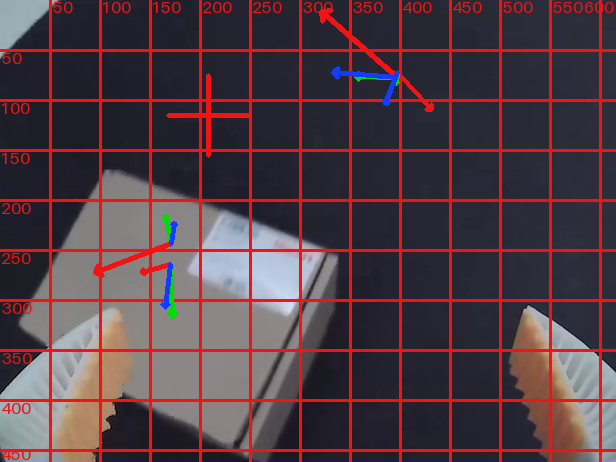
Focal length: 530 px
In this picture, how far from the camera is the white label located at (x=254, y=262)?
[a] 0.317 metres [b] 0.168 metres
[a] 0.317 metres

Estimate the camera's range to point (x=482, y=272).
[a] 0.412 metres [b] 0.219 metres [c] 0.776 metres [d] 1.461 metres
[a] 0.412 metres

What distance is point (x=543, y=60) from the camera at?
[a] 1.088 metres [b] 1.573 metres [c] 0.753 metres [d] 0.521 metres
[d] 0.521 metres

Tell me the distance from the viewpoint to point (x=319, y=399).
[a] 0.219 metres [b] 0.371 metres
[b] 0.371 metres

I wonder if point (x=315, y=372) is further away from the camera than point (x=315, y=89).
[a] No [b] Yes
[a] No

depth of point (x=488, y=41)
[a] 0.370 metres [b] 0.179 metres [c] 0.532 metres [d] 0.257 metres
[c] 0.532 metres

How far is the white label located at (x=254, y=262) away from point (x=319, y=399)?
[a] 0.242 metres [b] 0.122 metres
[b] 0.122 metres

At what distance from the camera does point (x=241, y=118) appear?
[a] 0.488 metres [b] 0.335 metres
[a] 0.488 metres

